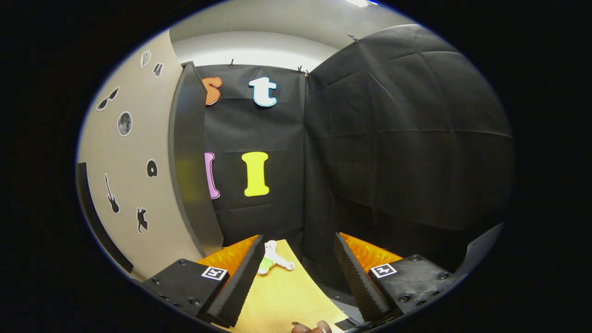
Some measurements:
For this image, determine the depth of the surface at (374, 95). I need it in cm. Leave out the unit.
48.9

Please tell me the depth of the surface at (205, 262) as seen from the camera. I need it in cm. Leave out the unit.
7.3

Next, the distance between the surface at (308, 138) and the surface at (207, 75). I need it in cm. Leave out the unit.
88.2

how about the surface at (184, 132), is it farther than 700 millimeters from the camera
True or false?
False.

